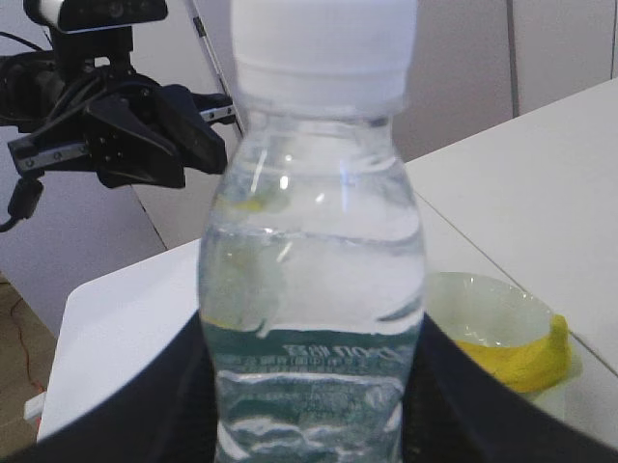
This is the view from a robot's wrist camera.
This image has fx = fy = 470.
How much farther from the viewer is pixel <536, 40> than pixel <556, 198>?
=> 59.5 centimetres
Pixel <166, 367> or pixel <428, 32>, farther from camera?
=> Pixel <428, 32>
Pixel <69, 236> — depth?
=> 137.6 centimetres
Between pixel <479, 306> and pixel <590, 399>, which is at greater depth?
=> Pixel <479, 306>
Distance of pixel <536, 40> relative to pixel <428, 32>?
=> 28.5 centimetres
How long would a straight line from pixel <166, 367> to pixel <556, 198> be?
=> 70.8 centimetres
